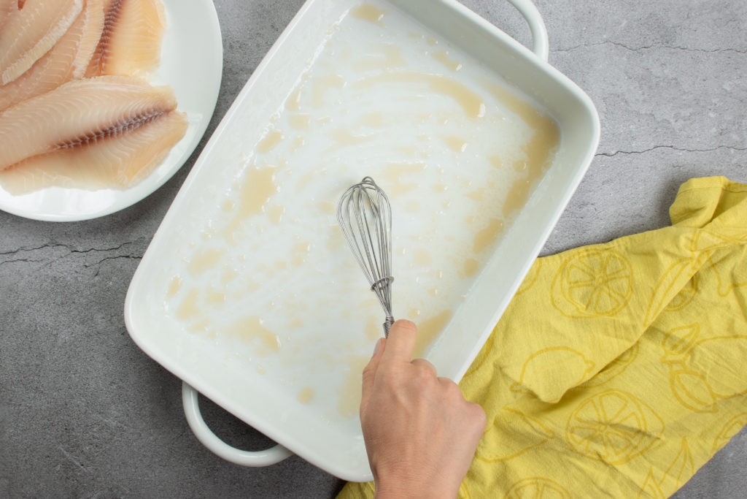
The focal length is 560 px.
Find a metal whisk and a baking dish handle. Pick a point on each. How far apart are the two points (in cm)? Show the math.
Metal whisk: at (370, 238), depth ≈ 48.0 cm
Baking dish handle: at (219, 443), depth ≈ 44.9 cm
Offset in the image plane ≈ 20.4 cm
Depth offset = 48.0 − 44.9 = 3.1 cm
Straight-line distance = √(offset in the image plane² + depth offset²) = √(20.4² + 3.1²) = 20.6 cm
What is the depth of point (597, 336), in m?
0.512
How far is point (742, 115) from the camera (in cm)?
55.7
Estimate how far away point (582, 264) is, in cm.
52.8
